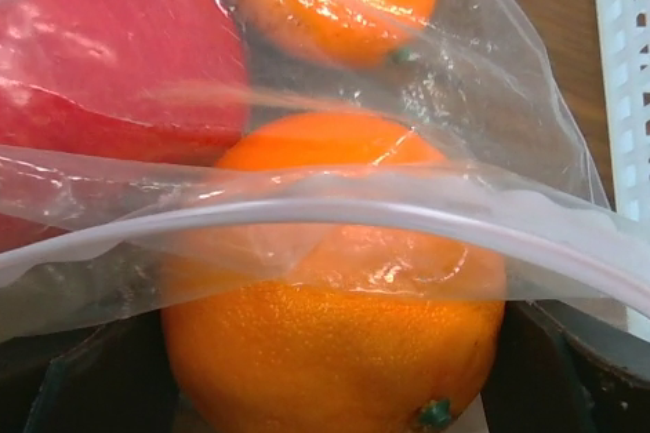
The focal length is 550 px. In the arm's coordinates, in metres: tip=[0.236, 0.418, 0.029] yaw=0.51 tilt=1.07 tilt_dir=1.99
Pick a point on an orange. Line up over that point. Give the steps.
Orange: at (325, 393)
Where the gripper would land: (330, 266)
Offset right in the image ≈ -0.008 m
Offset up in the image ≈ -0.025 m
Image right, in the arm's axes = (cos(yaw), sin(yaw)) = (cos(0.51), sin(0.51)) = (0.873, 0.488)
Image up, in the arm's axes = (-sin(yaw), cos(yaw)) = (-0.488, 0.873)
Move = offset right × image right + offset up × image up = -0.008 × (0.873, 0.488) + (-0.025) × (-0.488, 0.873) = (0.005, -0.026) m
Goal = tip + move = (0.236, 0.418) + (0.005, -0.026) = (0.241, 0.392) m
Length of the move = √(0.005² + (-0.026)²) = 0.026 m
Lined up before moving (within 0.02 m)? 0.026 ≥ 0.02, so no
